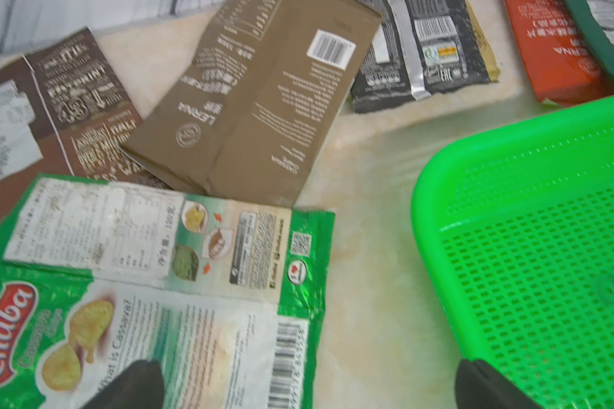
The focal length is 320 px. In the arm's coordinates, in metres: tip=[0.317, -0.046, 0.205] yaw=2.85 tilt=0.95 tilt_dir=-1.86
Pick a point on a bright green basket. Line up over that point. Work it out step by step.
Bright green basket: at (598, 260)
Where the gripper would land: (297, 363)
Gap right in the image ≈ 0.274 m
Gap up in the image ≈ 0.076 m
Image right, in the arm's axes = (cos(yaw), sin(yaw)) = (cos(2.85), sin(2.85)) = (-0.958, 0.287)
Image up, in the arm's axes = (-sin(yaw), cos(yaw)) = (-0.287, -0.958)
Move = gap right × image right + gap up × image up = 0.274 × (-0.958, 0.287) + 0.076 × (-0.287, -0.958) = (-0.284, 0.006) m
Goal = tip + move = (0.317, -0.046) + (-0.284, 0.006) = (0.033, -0.040) m
Distance to move = √((-0.284)² + 0.006²) = 0.284 m
Lined up to begin with (within 0.02 m)? 0.284 ≥ 0.02, so no
